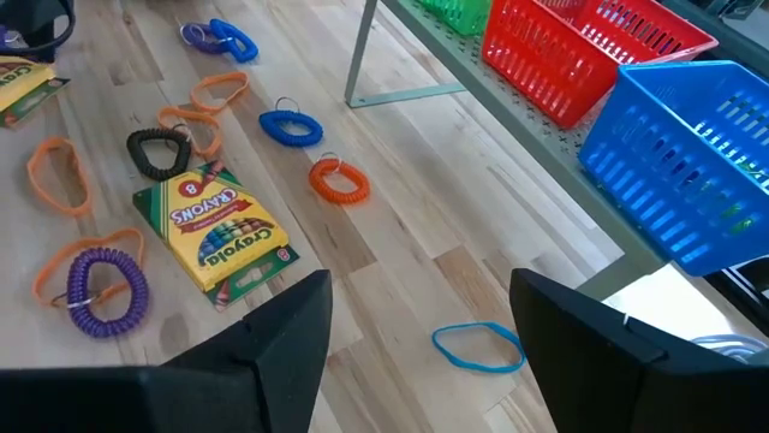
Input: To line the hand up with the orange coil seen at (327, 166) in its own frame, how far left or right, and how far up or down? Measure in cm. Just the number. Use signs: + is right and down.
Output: -7.3, +3.1
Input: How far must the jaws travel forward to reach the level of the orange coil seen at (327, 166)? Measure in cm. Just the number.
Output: 26.6
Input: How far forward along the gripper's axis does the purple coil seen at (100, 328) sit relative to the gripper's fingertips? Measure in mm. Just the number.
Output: 99
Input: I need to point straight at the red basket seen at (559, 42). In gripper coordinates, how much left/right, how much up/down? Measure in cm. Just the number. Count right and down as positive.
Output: +9.3, -7.2
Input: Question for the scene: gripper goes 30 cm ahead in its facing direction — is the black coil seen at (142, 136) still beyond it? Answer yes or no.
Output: No
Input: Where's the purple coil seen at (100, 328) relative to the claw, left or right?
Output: left
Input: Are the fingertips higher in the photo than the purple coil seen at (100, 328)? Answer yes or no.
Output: Yes
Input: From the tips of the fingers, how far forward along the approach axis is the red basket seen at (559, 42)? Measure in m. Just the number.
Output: 0.165
